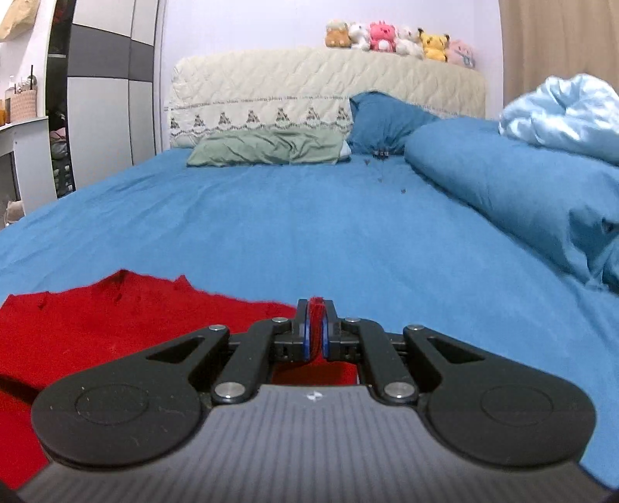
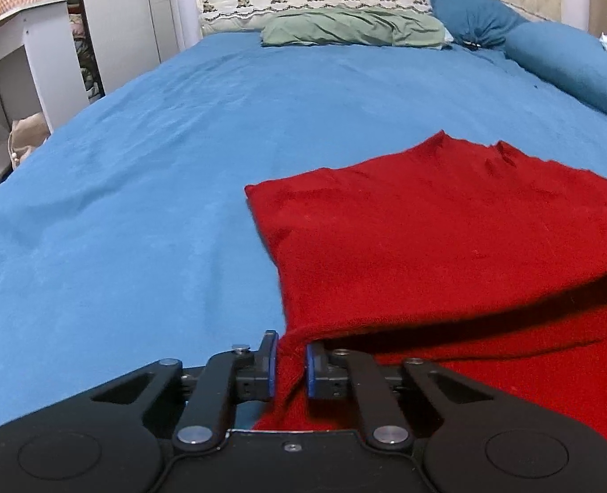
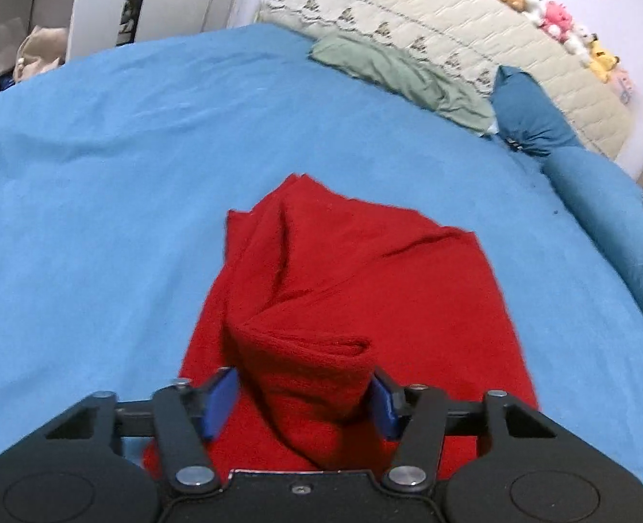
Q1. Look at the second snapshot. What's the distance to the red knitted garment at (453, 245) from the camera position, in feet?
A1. about 0.6 ft

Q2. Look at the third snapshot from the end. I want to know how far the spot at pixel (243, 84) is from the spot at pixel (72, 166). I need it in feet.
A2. about 3.0 ft

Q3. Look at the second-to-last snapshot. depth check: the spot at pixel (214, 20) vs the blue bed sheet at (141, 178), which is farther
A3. the spot at pixel (214, 20)

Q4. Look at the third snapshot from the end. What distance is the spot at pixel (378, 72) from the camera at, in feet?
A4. about 4.1 ft

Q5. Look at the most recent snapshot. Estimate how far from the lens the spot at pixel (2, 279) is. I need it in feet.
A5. about 0.5 ft

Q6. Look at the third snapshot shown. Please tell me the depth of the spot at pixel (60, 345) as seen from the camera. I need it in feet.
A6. about 0.5 ft

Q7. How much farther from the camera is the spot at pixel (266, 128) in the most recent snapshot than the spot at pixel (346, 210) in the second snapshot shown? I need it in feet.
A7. 0.7 ft

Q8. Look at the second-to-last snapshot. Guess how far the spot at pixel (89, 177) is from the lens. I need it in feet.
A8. about 0.9 ft

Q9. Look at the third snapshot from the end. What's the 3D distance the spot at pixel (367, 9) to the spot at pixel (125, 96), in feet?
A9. about 4.7 ft

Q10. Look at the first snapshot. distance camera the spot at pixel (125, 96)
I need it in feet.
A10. about 3.8 ft

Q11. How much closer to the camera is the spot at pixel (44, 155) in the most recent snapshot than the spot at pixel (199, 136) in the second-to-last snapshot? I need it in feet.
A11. 0.4 ft

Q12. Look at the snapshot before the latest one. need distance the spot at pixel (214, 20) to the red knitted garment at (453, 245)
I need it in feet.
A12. about 4.8 ft

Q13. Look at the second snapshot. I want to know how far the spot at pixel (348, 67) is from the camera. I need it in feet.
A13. about 1.9 ft

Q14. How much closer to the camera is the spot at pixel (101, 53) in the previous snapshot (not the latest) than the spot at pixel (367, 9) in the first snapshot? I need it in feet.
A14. 1.5 ft

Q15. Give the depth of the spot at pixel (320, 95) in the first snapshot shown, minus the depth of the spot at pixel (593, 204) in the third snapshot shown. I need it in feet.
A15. 1.8 ft

